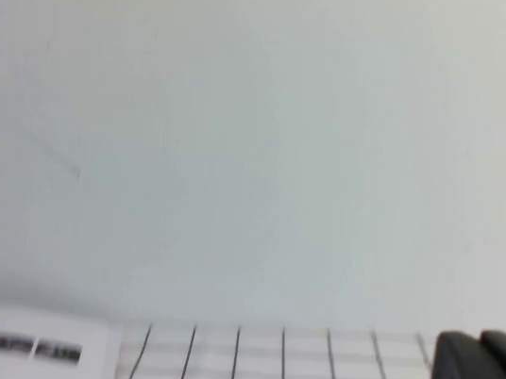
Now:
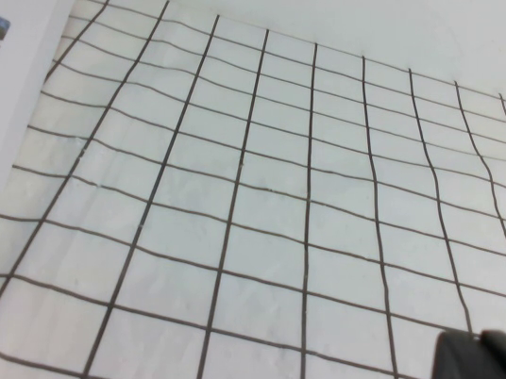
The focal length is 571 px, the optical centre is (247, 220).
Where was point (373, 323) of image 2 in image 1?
out of view
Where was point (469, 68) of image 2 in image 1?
[471, 319]
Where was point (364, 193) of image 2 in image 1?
out of view
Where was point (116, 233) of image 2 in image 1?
out of view
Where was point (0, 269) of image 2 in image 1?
out of view
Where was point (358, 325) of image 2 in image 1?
out of view
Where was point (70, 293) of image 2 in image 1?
out of view
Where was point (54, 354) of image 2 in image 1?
out of view
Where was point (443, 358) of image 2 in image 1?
on the gripper
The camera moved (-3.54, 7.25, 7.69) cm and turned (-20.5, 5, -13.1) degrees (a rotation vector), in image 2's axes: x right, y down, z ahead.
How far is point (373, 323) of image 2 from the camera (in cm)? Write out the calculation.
In image 1: out of view, so can't triangulate
Estimated depth ≈ 31.6 cm
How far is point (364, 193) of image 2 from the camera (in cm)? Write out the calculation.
In image 1: out of view, so can't triangulate
Estimated depth ≈ 39.5 cm
